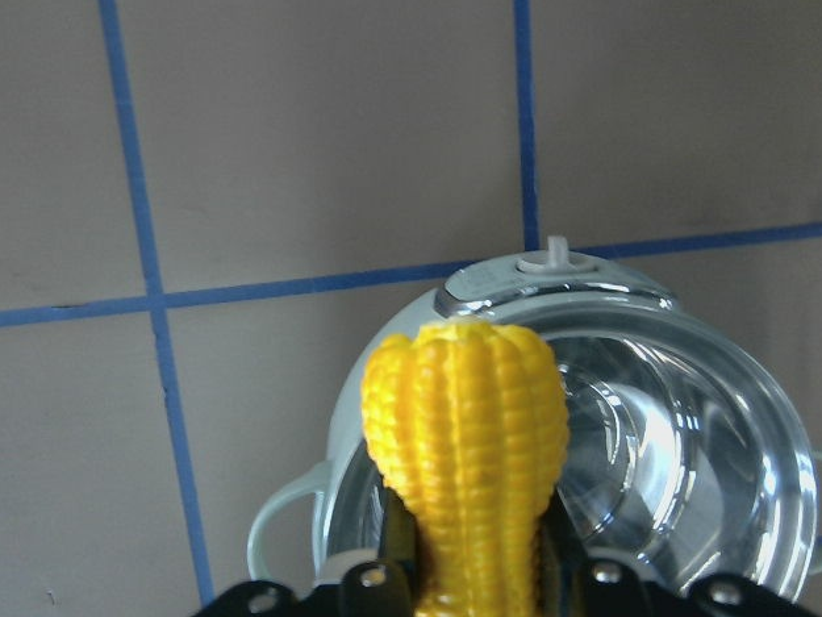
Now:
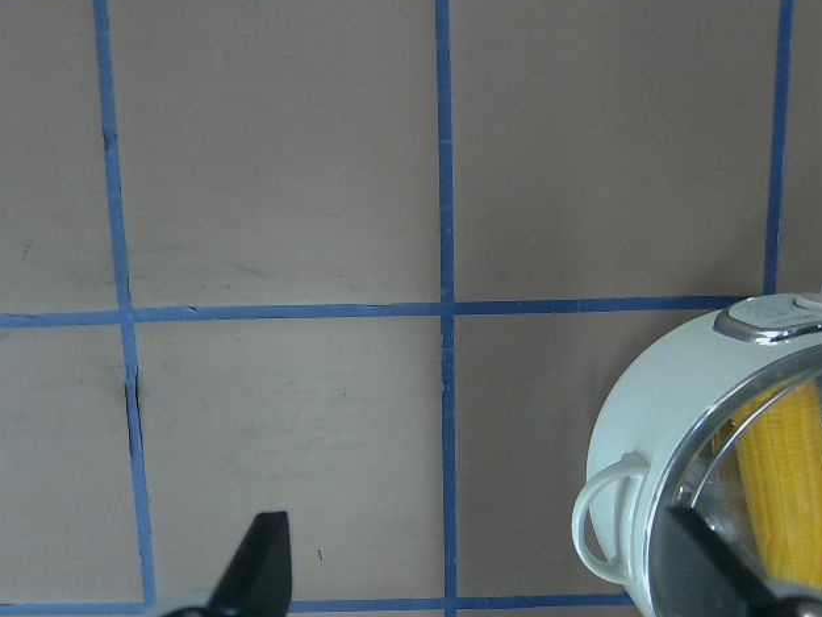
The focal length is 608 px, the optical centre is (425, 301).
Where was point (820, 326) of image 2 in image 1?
[525, 292]
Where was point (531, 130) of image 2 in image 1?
[225, 80]
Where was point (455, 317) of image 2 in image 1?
[168, 311]
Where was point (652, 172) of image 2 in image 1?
[378, 121]
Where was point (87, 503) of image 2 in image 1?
out of view
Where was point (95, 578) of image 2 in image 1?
out of view
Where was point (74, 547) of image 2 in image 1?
out of view
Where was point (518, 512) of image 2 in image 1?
[278, 525]
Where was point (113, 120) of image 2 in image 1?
out of view
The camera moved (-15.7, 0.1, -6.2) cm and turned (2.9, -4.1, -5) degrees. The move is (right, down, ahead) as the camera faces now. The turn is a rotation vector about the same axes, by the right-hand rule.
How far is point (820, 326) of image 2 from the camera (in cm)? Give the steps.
In image 1: (525, 292)
Lens distortion: small
Without the rotation = (525, 292) rotated by (-2.9, 4.1, 5) degrees = (569, 334)
Shift in x = 569 − 820 = -251 px
Pixels from centre = 569 − 425 = 144 px
Depth = (focal length × move right − pixels from centre × move ahead) / shift = (608 × (-15.7) − 144 × (-6.2)) / (-251) = (-9545.6 − (-892.8)) / (-251) = -8652.8 / (-251) = 34.5 cm
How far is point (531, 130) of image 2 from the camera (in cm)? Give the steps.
In image 1: (225, 80)
Lens distortion: small
Without the rotation = (225, 80) rotated by (-2.9, 4.1, 5) degrees = (293, 104)
Shift in x = 293 − 531 = -238 px
Pixels from centre = 293 − 425 = -132 px
Depth = (focal length × move right − pixels from centre × move ahead) / shift = (608 × (-15.7) − (-132) × (-6.2)) / (-238) = (-9545.6 − 818.4) / (-238) = -10364 / (-238) = 43.5 cm
